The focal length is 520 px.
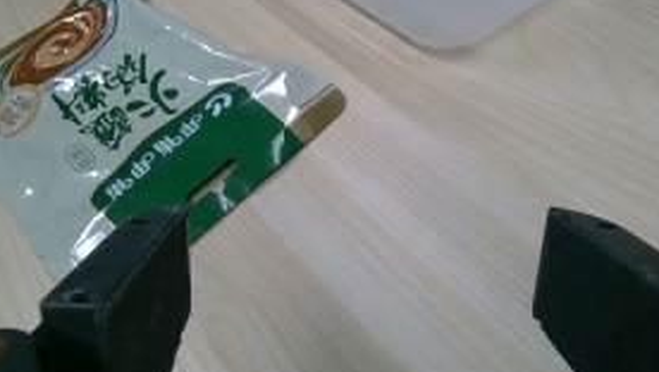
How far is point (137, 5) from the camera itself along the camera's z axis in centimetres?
24.5

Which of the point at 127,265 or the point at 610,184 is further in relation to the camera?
the point at 610,184

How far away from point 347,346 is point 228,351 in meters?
0.037

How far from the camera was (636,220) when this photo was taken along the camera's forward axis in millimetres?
167

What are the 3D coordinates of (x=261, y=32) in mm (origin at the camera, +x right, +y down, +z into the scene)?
(-34, -76, 257)

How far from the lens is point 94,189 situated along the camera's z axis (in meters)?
0.199

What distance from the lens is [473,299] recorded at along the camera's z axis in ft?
0.519

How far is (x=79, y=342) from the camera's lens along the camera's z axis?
0.064 meters

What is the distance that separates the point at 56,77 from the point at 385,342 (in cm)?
19.1

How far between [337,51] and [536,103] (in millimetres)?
89

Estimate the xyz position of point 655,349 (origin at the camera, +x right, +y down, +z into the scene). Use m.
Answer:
(0.044, 0.022, 0.071)

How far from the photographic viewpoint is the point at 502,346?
5.83 inches

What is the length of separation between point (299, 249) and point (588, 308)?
105 millimetres

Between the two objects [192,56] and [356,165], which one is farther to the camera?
[192,56]

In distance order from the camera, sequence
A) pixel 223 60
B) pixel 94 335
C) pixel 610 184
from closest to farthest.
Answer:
pixel 94 335
pixel 610 184
pixel 223 60

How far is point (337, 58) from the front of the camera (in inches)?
9.27

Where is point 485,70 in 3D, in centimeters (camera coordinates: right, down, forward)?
(6.5, -4.8, 21.8)

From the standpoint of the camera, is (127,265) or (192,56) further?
(192,56)

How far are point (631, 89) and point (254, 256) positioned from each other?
155mm

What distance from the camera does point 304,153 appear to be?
0.203 meters

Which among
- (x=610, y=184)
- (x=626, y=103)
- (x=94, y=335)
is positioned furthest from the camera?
(x=626, y=103)

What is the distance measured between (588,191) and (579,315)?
10.1 centimetres

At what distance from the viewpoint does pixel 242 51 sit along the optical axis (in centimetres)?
24.9
